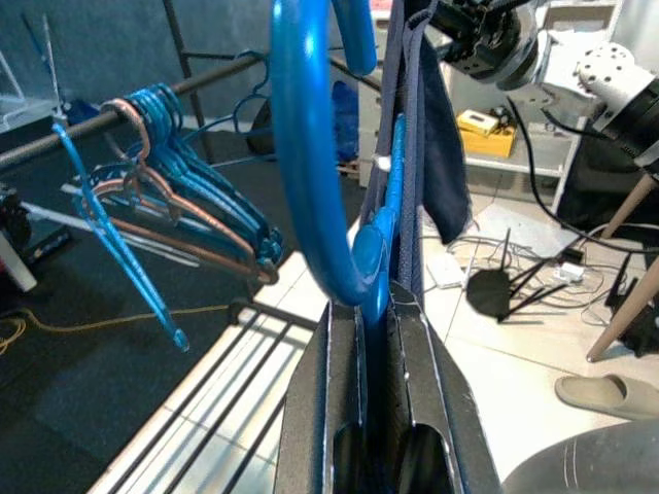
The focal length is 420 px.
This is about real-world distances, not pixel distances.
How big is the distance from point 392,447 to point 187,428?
1131 millimetres

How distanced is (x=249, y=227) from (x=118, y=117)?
173 mm

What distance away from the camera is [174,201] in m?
0.452

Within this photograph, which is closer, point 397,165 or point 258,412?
point 397,165

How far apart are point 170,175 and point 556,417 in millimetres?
1059

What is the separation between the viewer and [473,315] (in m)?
1.303

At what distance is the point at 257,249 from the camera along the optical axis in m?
0.444

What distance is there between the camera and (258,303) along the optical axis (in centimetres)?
119.2

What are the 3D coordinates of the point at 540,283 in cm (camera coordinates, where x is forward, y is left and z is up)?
(137.9, -68.4, -12.5)

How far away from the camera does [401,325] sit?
78 millimetres

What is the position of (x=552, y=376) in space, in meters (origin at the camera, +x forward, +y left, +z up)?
(1.110, -0.585, -0.351)

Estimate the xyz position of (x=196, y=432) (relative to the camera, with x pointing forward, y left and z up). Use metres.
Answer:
(1.033, 0.350, -0.470)

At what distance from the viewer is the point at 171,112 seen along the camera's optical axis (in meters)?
0.460

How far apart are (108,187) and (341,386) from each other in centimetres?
50.7

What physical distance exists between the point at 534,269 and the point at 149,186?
4.302 ft

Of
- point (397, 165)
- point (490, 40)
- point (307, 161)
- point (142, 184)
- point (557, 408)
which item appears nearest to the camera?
point (307, 161)

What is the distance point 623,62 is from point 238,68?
0.448 metres

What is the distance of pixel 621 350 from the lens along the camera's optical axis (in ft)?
3.766

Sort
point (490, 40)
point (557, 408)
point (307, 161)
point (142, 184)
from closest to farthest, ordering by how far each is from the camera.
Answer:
1. point (307, 161)
2. point (490, 40)
3. point (142, 184)
4. point (557, 408)

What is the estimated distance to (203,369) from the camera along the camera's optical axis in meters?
1.163

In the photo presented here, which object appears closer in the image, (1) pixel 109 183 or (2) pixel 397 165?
(2) pixel 397 165

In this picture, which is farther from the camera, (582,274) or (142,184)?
(582,274)

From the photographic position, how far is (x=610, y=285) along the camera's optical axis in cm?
133.5
